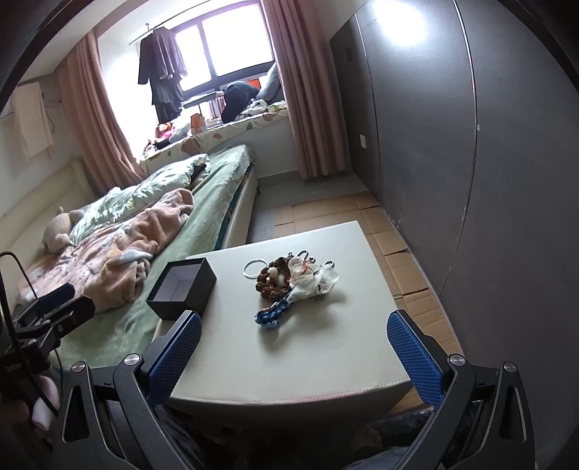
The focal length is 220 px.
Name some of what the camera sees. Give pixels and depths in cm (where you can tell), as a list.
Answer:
- brown bead bracelet (271, 282)
- open black box (183, 287)
- silver ring (252, 268)
- blue beaded cord (271, 315)
- white plastic bag (311, 278): 34.9 cm
- white table (290, 362): 28.2 cm

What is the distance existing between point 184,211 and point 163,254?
0.747 ft

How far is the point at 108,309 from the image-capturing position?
439 millimetres

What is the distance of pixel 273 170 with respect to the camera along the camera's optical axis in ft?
6.24

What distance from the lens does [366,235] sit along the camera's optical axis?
1.15m

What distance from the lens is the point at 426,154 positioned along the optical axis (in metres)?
0.64

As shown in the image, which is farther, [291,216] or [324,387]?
[291,216]

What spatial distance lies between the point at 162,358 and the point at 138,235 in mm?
692

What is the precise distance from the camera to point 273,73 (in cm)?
156.6

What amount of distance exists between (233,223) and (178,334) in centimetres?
97.9

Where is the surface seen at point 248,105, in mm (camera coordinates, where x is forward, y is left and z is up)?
(1828, 440, 1413)

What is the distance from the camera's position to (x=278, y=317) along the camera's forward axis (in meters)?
0.35

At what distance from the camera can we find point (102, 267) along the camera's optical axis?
0.44 m

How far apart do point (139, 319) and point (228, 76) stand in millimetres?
2804

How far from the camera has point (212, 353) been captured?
31.2 cm

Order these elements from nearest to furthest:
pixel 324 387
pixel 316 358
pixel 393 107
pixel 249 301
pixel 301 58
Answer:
pixel 324 387 → pixel 316 358 → pixel 249 301 → pixel 393 107 → pixel 301 58

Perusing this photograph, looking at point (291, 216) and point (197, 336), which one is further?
point (291, 216)

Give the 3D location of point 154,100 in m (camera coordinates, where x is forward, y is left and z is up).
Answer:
(1.524, 1.373, 1.478)
